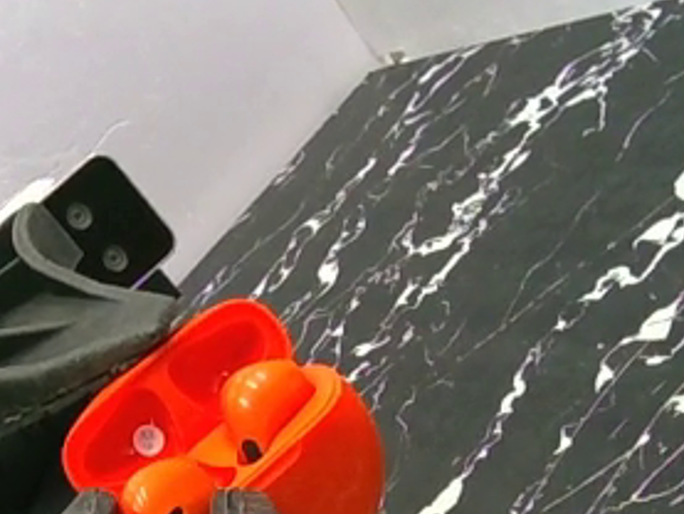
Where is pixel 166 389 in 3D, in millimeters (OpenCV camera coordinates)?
(-31, 24, 171)

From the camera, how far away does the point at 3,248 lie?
0.251 meters

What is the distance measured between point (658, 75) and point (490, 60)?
0.567ft

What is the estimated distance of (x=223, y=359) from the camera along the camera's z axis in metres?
0.174

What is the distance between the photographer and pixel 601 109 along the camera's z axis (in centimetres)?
56.0

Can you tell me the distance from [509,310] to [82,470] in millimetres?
322

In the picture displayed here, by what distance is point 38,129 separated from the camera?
70.6 cm

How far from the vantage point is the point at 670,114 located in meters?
0.517

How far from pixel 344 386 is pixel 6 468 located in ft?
0.315

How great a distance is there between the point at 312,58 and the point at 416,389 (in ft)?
1.492

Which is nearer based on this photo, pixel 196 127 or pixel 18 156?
pixel 18 156

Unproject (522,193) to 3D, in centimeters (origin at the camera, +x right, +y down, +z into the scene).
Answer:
(9.4, -3.1, 54.0)

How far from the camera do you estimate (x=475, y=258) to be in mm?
517

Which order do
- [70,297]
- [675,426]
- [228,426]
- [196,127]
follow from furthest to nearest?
[196,127]
[675,426]
[70,297]
[228,426]

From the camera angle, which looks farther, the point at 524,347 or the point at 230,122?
the point at 230,122

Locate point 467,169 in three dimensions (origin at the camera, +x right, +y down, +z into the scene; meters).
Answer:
(0.072, -0.049, 0.599)

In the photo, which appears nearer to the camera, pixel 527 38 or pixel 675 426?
pixel 675 426

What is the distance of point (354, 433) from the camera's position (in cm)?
16.6

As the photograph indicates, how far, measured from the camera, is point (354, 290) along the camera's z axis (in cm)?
56.6

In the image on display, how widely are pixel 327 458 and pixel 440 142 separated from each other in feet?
1.668

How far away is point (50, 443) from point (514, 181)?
37.7cm

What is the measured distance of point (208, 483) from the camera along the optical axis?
0.157 metres

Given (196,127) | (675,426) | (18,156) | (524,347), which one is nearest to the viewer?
(675,426)
